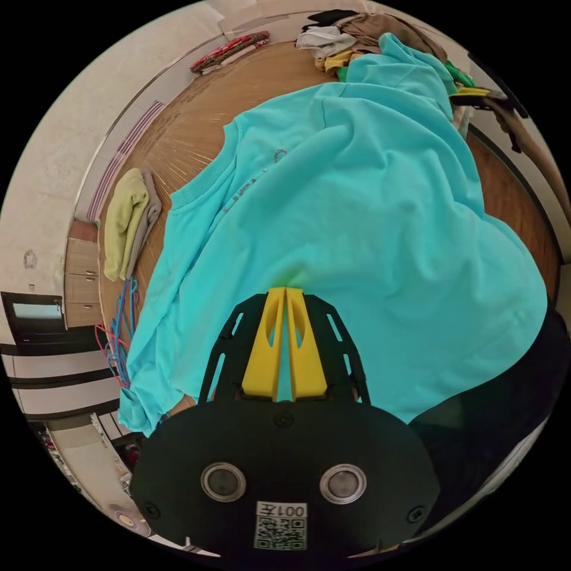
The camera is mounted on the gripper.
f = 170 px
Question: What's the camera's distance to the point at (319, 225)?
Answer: 6.3 in.

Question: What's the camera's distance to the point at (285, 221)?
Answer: 6.7 in.

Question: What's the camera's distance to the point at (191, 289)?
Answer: 8.2 in.

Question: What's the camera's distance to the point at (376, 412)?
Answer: 1.8 in.

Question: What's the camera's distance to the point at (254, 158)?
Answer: 7.6 in.

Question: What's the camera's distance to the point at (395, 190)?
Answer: 5.2 in.

